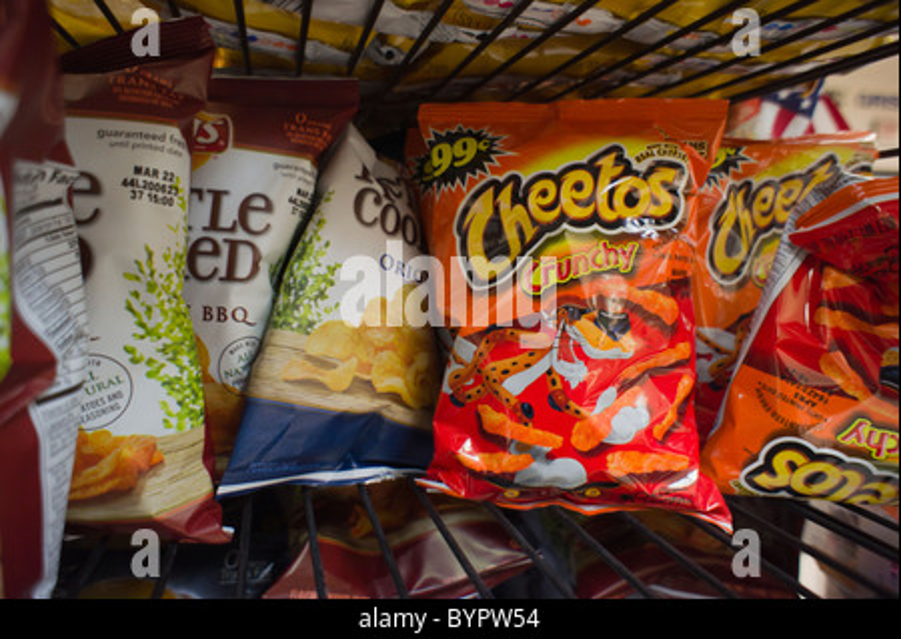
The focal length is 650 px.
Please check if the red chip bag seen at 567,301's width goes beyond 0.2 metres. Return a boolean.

False

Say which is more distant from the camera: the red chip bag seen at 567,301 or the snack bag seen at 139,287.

The red chip bag

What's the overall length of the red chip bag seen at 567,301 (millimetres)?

206 millimetres

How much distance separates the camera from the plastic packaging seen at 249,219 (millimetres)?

325 millimetres

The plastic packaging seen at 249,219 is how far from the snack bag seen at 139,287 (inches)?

2.7 inches

